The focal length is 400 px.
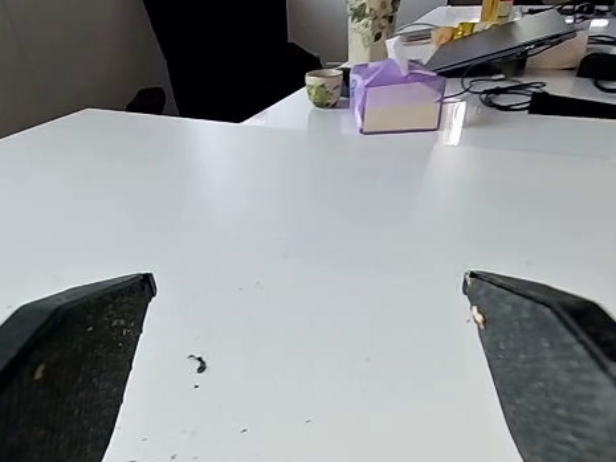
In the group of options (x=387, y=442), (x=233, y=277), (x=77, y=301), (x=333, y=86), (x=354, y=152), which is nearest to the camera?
(x=77, y=301)

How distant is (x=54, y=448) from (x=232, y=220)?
0.283 meters

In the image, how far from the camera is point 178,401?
0.616 feet

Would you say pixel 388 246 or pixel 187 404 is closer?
pixel 187 404

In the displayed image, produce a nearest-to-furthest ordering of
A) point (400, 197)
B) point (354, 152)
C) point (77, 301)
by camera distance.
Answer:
1. point (77, 301)
2. point (400, 197)
3. point (354, 152)

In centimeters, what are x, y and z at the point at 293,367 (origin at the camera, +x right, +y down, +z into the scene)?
(-0.8, 7.1, 20.4)

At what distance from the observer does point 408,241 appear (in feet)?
0.987

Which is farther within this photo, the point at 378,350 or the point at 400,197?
the point at 400,197

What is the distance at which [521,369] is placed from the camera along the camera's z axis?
2.91 inches

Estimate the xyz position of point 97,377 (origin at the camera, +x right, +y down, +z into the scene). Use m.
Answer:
(-0.039, 0.027, 0.072)

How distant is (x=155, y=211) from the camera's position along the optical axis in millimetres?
354

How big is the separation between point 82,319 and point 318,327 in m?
0.170

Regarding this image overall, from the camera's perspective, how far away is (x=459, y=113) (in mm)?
565

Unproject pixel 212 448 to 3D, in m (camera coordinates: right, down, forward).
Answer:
(-0.041, 0.094, 0.168)

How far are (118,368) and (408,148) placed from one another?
16.79 inches

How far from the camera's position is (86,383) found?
6.9 centimetres

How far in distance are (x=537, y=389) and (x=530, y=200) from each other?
0.319 meters

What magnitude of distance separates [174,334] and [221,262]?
71 millimetres

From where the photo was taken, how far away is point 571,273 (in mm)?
262

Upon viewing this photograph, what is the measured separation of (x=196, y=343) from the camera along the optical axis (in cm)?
21.9

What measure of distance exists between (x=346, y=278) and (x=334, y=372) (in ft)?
0.253

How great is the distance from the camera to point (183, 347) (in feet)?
0.713

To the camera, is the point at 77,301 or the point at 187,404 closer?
the point at 77,301
